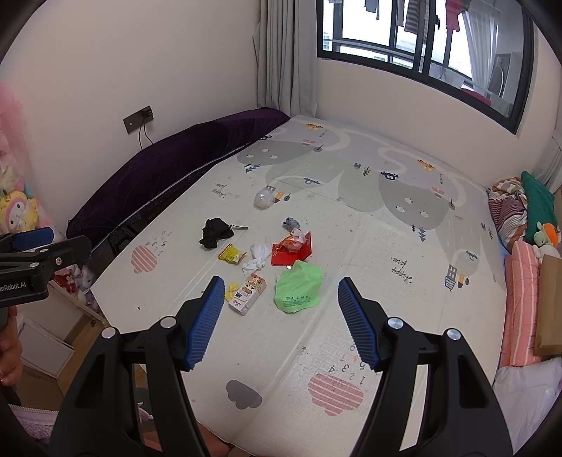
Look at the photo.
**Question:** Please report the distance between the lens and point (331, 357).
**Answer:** 0.489 meters

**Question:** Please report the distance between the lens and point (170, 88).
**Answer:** 0.891 meters

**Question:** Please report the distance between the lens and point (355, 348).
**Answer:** 0.500 meters

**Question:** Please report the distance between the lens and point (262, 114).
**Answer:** 1.288 meters

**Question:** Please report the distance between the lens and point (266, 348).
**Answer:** 0.512 meters

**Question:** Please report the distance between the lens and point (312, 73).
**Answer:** 1.225 meters

